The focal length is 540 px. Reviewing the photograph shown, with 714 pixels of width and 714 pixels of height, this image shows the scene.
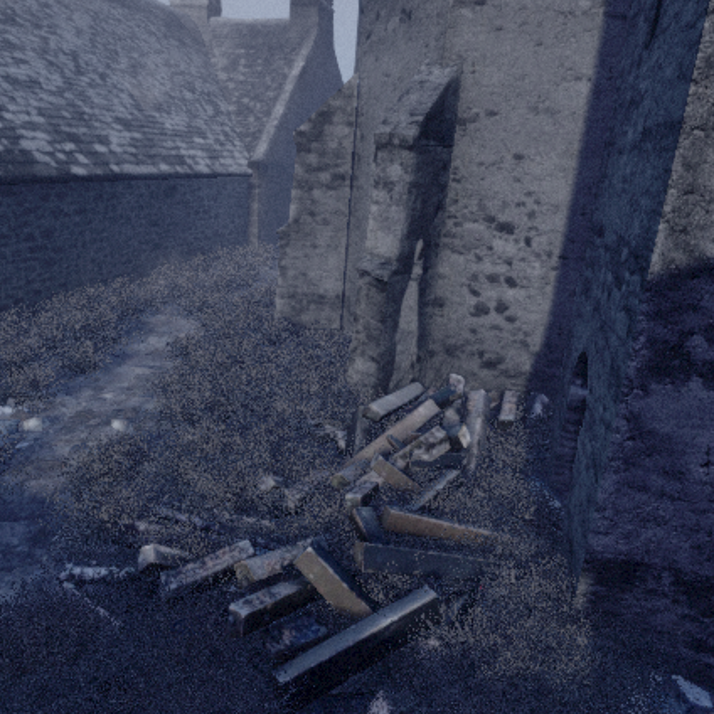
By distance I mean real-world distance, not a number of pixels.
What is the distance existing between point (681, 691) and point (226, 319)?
9117mm

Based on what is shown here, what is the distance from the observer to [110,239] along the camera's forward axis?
12631mm

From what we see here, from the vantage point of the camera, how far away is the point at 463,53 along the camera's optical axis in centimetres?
713

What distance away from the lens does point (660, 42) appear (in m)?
4.14

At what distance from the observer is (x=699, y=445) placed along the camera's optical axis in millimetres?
3881

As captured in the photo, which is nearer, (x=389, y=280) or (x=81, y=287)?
(x=389, y=280)

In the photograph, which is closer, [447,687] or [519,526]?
[447,687]

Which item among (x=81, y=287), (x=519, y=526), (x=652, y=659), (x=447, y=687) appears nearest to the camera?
(x=447, y=687)

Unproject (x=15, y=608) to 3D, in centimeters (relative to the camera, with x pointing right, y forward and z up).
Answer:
(-254, 425, -185)

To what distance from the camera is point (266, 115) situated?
64.5ft

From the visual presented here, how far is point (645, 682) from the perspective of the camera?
13.0 ft

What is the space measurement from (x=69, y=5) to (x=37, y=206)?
9168 mm

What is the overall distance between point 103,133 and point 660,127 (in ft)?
41.8

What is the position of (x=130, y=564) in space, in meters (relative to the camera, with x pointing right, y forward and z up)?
(-1.96, 4.90, -1.78)

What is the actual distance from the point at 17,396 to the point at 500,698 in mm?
7105

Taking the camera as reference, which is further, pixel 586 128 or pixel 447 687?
pixel 586 128

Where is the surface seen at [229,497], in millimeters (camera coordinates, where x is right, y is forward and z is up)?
(-1256, 5525, -1366)

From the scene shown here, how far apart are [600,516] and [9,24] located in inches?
630

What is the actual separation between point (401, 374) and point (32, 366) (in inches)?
224

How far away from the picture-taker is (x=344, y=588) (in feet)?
14.5

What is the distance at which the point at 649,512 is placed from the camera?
414 centimetres

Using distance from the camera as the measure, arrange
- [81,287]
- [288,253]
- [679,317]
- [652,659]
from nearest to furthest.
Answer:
1. [679,317]
2. [652,659]
3. [288,253]
4. [81,287]

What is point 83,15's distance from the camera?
15.6m
